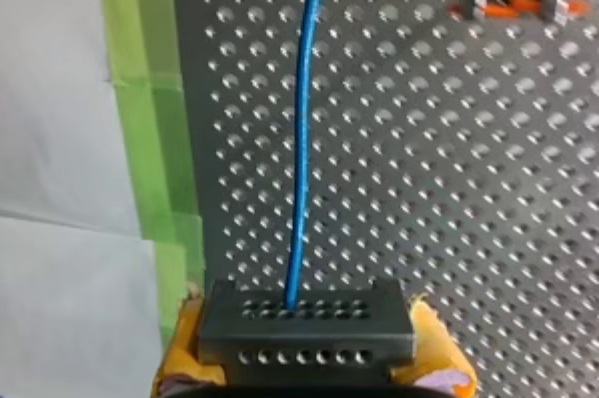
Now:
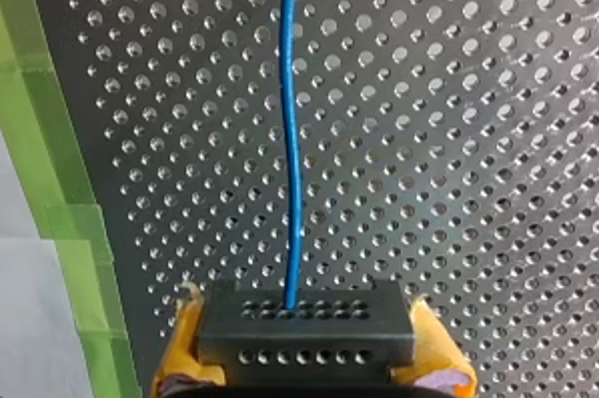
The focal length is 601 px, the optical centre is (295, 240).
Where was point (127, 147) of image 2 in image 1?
[235, 168]
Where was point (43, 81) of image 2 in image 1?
[169, 98]
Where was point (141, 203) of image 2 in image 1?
[239, 220]
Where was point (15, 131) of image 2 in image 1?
[135, 139]
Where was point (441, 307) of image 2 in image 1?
[514, 363]
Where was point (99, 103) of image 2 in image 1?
[217, 125]
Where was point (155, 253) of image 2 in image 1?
[243, 267]
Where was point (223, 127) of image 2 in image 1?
[329, 163]
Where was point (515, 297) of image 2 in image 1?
[590, 366]
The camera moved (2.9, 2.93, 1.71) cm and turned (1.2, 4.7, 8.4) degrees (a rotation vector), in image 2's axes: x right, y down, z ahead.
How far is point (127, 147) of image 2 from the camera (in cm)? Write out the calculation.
Same point in image 1: (235, 168)
Lens distortion: small
Without the rotation = (235, 168) rotated by (-1.2, -4.7, -8.4) degrees = (176, 193)
Shift in x = 176 − 127 = 49 px
Pixels from centre = 176 − 295 = -119 px
Depth = (focal length × move right − pixels from centre × move ahead) ÷ shift = (601 × 2.9 − (-119) × 1.71) ÷ 49 = (1742.9 − (-203.49)) ÷ 49 = 1946.39 ÷ 49 = 39.7 cm
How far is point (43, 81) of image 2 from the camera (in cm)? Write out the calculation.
Same point in image 1: (169, 98)
Lens distortion: small
Without the rotation = (169, 98) rotated by (-1.2, -4.7, -8.4) degrees = (98, 132)
Shift in x = 98 − 43 = 55 px
Pixels from centre = 98 − 295 = -197 px
Depth = (focal length × move right − pixels from centre × move ahead) ÷ shift = (601 × 2.9 − (-197) × 1.71) ÷ 55 = (1742.9 − (-336.87)) ÷ 55 = 2079.77 ÷ 55 = 37.8 cm
